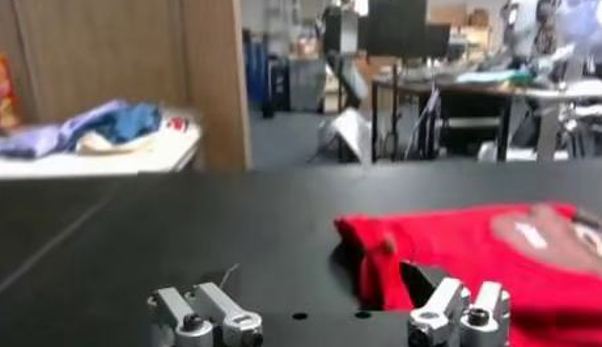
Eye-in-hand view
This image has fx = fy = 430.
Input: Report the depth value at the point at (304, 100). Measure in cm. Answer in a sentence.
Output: Relative to the camera, the point at (304, 100) sits at a depth of 666.8 cm.
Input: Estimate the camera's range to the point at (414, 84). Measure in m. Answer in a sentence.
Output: The depth of the point at (414, 84) is 2.541 m.
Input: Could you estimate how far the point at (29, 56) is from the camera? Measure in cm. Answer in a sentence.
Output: In this image, the depth of the point at (29, 56) is roughly 136.4 cm.
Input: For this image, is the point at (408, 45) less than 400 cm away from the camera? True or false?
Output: true
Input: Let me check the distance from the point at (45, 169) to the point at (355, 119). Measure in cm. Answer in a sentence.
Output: In the real scene, the point at (45, 169) and the point at (355, 119) are separated by 305.5 cm, point to point.
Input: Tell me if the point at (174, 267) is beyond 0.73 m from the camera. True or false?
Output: false
